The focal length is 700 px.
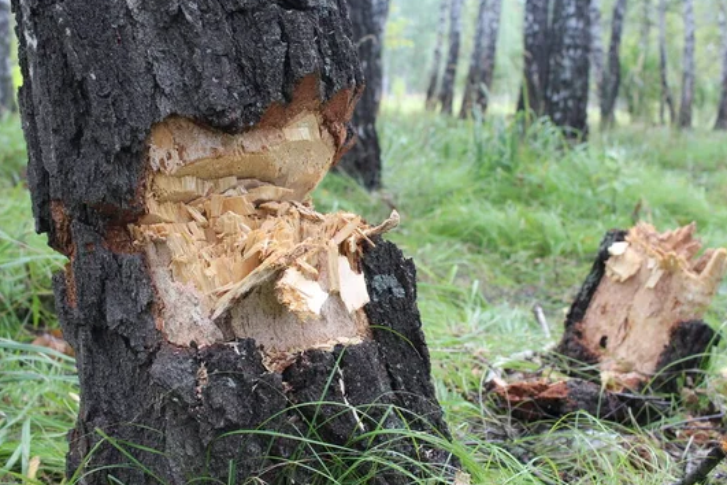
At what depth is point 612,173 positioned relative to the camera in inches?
204

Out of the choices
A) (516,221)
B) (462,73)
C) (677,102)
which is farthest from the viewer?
(462,73)

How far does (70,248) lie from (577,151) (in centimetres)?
460

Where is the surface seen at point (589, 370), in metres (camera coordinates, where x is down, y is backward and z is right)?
(0.45, -2.48, 0.80)

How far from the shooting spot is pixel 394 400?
1424mm

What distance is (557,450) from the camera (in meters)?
1.91

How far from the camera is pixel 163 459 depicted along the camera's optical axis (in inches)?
52.9

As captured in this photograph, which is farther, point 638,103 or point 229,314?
point 638,103

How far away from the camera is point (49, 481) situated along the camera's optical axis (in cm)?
173

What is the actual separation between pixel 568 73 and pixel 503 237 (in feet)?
10.0

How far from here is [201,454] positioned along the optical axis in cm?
130

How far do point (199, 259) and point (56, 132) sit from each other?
0.36m

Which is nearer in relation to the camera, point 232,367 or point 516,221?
point 232,367

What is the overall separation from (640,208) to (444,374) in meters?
2.79

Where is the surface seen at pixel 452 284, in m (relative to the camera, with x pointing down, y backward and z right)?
(0.21, -3.56, 0.45)

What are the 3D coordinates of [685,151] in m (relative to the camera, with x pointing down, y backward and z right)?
(-1.13, -8.64, 4.00)

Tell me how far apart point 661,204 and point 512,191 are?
1.08 m

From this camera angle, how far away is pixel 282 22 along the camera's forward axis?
1.36 metres

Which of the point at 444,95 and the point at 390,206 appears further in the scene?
the point at 444,95

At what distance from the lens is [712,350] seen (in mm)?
2585

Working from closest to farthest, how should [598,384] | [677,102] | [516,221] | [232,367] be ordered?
[232,367], [598,384], [516,221], [677,102]

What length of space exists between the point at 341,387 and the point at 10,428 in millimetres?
1086

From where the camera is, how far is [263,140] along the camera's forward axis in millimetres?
1478
